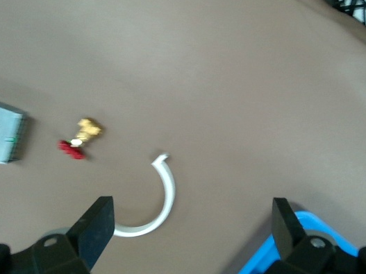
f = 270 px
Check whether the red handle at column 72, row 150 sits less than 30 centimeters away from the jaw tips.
Nope.
